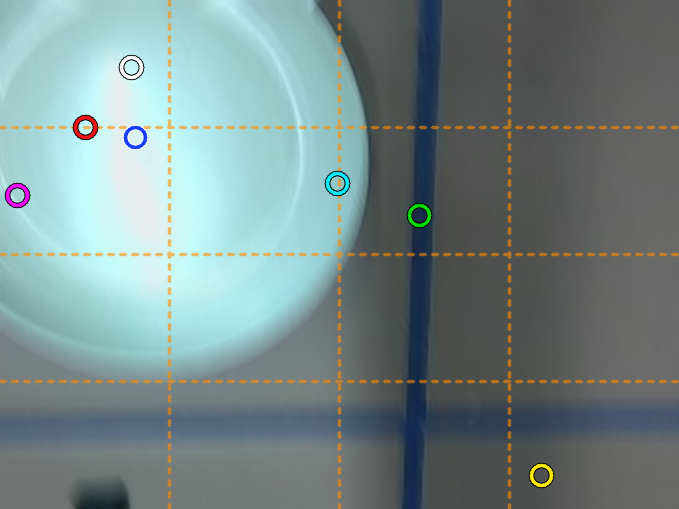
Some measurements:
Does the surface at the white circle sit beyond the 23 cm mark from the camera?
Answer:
yep
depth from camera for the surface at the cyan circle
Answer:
It's 42.0 cm away.
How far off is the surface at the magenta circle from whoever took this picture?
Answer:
Roughly 42.4 cm.
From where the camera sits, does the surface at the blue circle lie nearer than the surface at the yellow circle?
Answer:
yep
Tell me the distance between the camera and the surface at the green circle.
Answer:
Its depth is about 44.2 cm.
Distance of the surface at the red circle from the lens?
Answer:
Estimated at 41.8 cm.
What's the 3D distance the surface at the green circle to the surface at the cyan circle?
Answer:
Around 4.7 cm, point to point.
